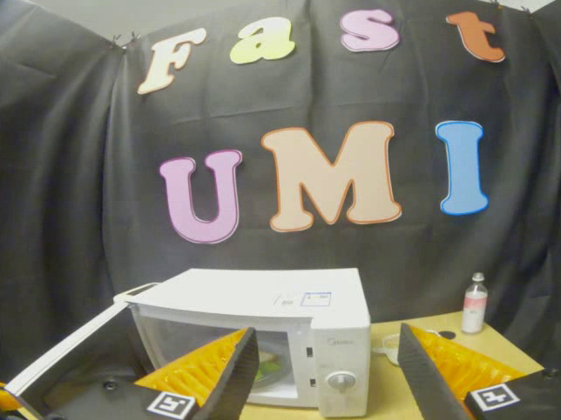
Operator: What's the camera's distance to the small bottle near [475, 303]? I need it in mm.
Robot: 547 millimeters
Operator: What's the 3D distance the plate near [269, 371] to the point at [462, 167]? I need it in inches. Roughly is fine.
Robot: 30 inches
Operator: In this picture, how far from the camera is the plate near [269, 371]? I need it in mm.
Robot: 477 millimeters
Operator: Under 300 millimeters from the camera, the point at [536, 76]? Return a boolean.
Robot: false
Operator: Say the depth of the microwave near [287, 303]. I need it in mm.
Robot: 419 millimeters
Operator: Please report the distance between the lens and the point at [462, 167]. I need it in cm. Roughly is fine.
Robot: 67 centimeters
